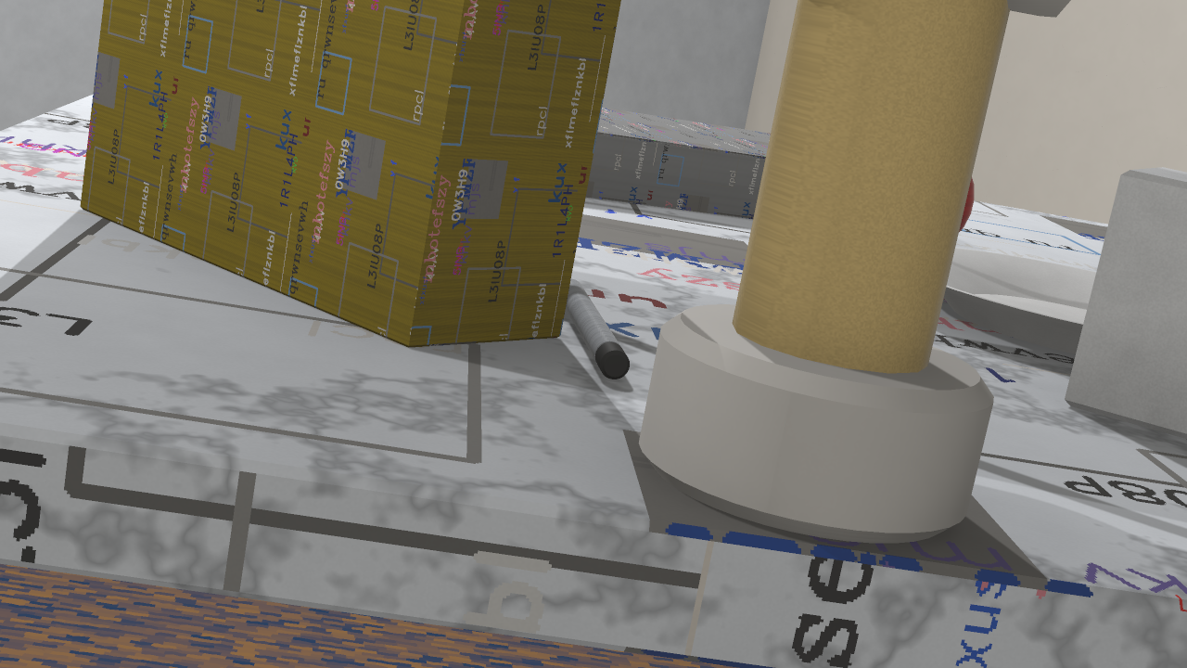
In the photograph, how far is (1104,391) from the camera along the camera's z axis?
529 millimetres

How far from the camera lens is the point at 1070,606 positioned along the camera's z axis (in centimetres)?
35.7

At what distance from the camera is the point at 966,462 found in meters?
0.365

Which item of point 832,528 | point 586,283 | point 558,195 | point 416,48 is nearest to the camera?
point 832,528

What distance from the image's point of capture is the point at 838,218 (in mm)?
356

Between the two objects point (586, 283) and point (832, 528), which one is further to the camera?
point (586, 283)

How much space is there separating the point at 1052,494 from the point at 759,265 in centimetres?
11.3

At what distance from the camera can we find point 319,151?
0.474m

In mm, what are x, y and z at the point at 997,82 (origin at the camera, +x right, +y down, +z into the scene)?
(917, -571, 3773)

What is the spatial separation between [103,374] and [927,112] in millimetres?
193

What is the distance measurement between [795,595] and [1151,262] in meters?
0.225

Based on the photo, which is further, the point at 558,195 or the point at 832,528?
the point at 558,195

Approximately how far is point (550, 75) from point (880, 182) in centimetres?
13.9

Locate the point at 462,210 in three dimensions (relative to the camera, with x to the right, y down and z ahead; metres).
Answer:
(-0.036, -0.034, 0.453)

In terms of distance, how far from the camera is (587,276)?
1.990 ft

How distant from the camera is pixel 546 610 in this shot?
349 millimetres

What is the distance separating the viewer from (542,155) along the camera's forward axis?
0.471m

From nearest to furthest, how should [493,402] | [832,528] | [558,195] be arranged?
[832,528] → [493,402] → [558,195]

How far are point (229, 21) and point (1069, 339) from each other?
0.328 m

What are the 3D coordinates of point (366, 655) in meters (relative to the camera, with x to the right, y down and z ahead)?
(-0.282, 0.399, 2.066)

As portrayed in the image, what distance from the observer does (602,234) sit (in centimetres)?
70.7

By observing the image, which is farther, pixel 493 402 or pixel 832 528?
pixel 493 402

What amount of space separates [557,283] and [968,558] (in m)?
0.171
